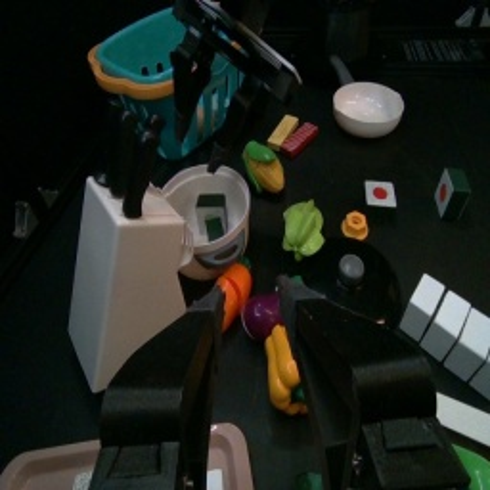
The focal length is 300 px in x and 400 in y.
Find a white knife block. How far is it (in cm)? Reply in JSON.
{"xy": [127, 286], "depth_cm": 29.1}
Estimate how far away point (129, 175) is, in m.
0.265
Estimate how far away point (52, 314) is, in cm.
41.2
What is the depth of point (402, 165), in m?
0.523
